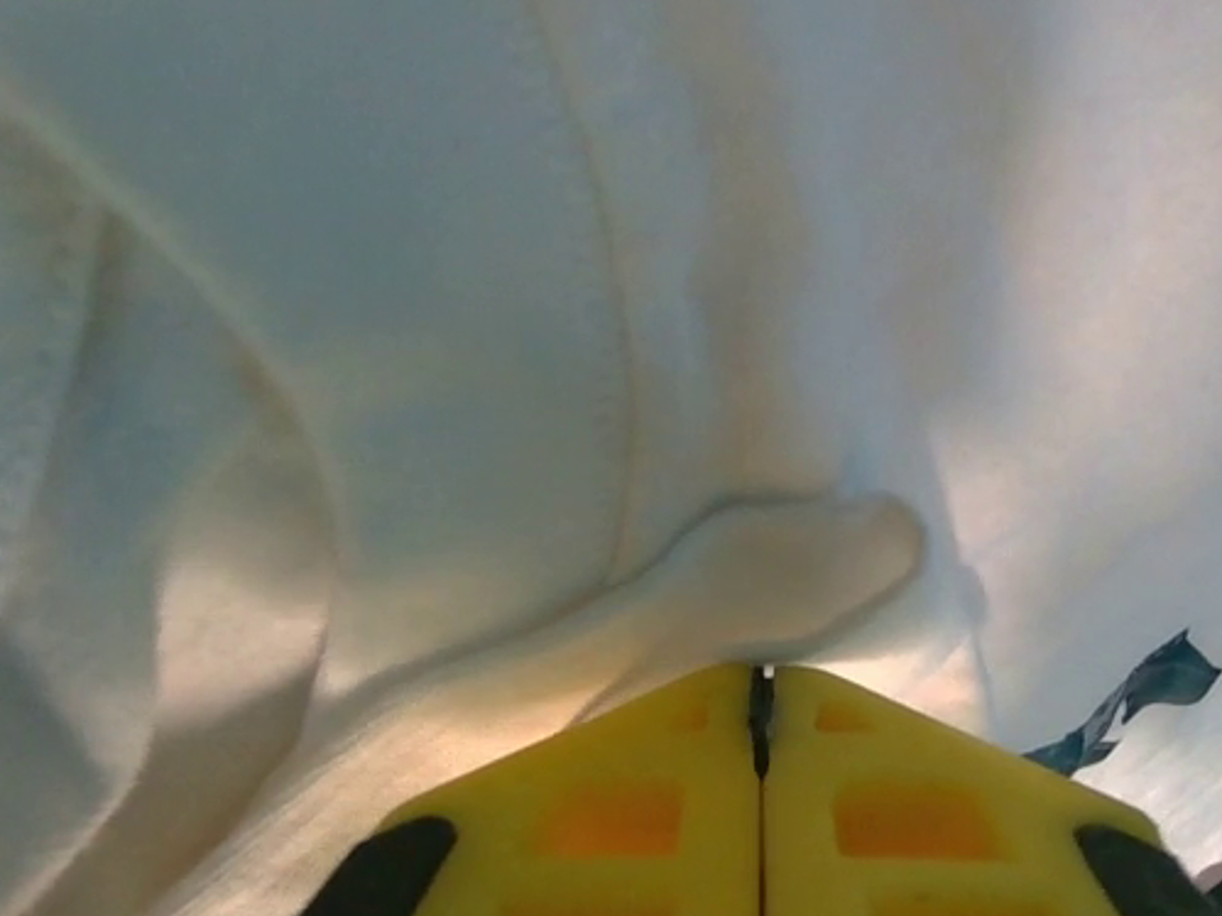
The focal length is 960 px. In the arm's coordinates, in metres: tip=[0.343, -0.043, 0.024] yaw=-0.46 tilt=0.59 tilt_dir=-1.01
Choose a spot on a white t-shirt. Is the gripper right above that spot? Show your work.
White t-shirt: at (775, 554)
Where the gripper would land: (720, 647)
Error right in the image ≈ 0.007 m
Error up in the image ≈ 0.009 m
Image right, in the arm's axes = (cos(yaw), sin(yaw)) = (cos(-0.46), sin(-0.46)) = (0.896, -0.444)
Image up, in the arm's axes = (-sin(yaw), cos(yaw)) = (0.444, 0.896)
Move = error right × image right + error up × image up = 0.007 × (0.896, -0.444) + 0.009 × (0.444, 0.896) = (0.010, 0.005) m
Goal = tip + move = (0.343, -0.043) + (0.010, 0.005) = (0.353, -0.038) m
Length of the move = √(0.010² + 0.005²) = 0.011 m
Lined up (within 0.02 m)? 0.011 < 0.02, so yes
